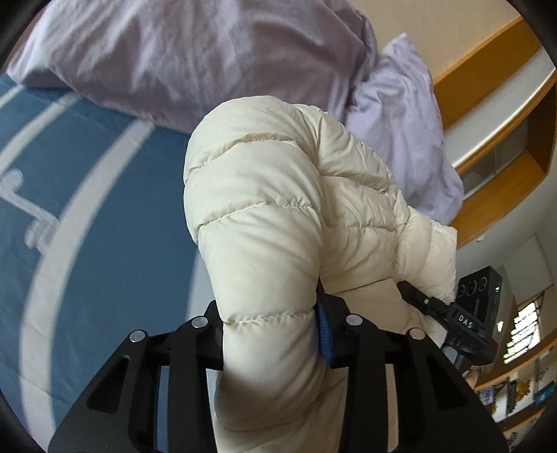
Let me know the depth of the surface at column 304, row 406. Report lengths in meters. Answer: 0.075 meters
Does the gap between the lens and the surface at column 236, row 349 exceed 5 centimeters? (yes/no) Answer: yes
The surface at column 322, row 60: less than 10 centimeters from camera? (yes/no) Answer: no
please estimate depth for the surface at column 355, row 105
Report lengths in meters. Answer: 0.321 meters
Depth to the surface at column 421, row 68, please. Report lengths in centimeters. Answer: 25.1 centimeters
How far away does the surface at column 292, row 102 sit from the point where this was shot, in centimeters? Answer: 25.8 centimeters
